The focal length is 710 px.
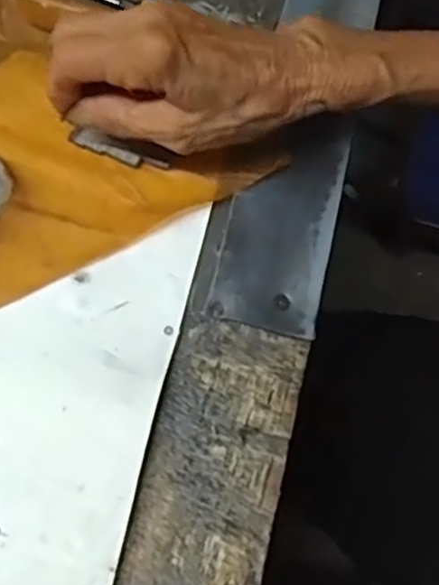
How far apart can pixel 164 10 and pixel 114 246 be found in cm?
11.5

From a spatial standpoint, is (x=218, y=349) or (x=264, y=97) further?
(x=218, y=349)

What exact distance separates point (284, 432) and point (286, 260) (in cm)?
7.7

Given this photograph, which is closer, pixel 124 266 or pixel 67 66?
pixel 67 66

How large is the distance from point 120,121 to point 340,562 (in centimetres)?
29.1

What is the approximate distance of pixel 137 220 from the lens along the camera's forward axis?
13.60 inches

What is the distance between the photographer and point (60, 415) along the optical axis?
0.31 m

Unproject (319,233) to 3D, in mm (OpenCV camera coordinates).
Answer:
(48, -29, 339)

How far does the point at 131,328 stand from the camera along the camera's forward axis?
327mm

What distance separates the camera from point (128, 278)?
0.34 meters

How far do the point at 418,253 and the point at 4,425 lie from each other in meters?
0.86

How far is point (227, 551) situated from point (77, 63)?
0.21 metres

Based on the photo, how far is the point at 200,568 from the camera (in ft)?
0.99

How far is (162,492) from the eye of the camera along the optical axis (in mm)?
309

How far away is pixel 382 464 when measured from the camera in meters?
0.46

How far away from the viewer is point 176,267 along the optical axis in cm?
33.7

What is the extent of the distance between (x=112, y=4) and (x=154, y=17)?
4.68 inches

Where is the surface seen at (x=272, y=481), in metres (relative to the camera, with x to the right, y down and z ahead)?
(0.022, 0.079, 0.314)

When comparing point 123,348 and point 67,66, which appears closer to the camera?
point 67,66

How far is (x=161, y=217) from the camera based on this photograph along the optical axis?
34.6 centimetres

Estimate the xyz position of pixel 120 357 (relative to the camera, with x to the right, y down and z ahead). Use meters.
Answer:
(-0.045, 0.028, 0.320)
